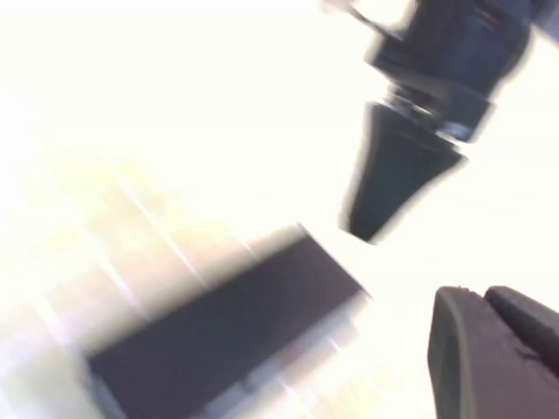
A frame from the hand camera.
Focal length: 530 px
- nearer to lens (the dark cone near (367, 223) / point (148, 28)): The dark cone near (367, 223)
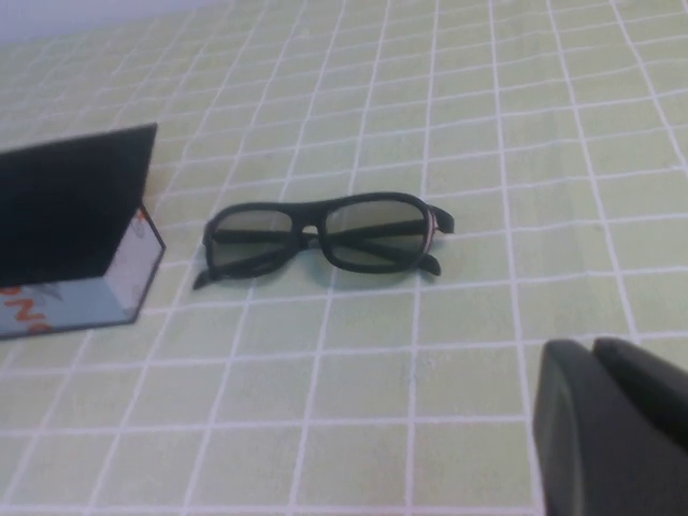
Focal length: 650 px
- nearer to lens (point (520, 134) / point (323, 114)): Point (520, 134)
